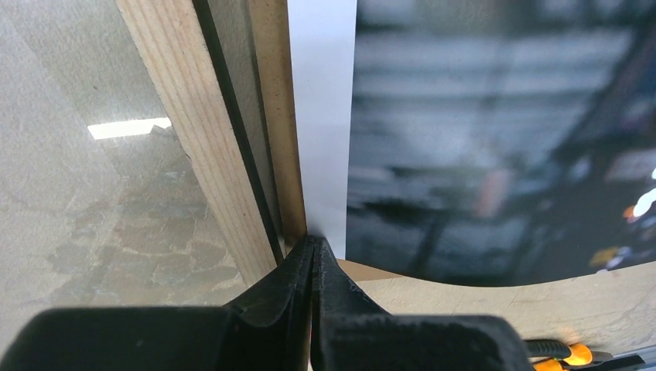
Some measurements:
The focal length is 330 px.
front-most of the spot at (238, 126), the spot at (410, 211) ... spot at (238, 126)
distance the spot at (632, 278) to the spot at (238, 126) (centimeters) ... 31
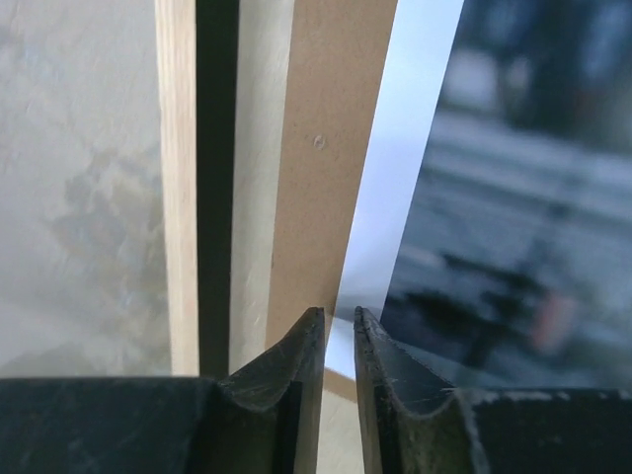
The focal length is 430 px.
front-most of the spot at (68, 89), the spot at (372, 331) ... spot at (372, 331)
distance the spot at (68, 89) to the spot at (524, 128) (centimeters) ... 18
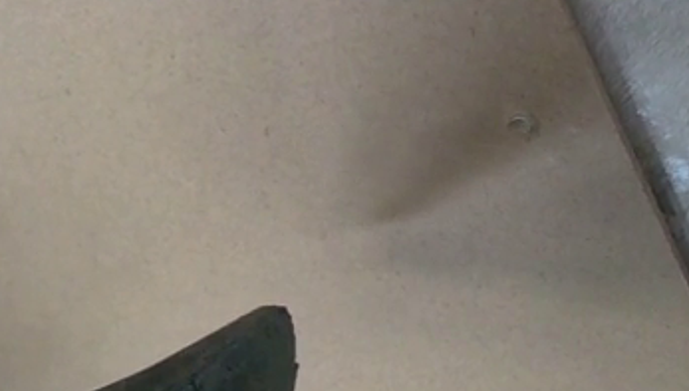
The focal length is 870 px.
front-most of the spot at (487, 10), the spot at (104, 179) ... spot at (487, 10)
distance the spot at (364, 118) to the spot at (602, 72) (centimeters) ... 4
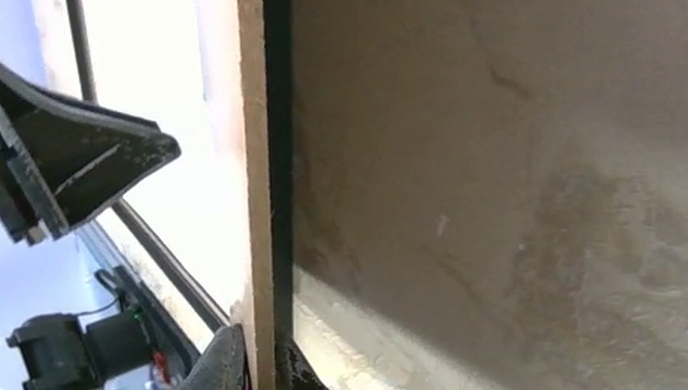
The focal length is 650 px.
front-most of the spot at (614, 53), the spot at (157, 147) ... spot at (614, 53)
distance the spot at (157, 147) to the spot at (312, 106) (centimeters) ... 10
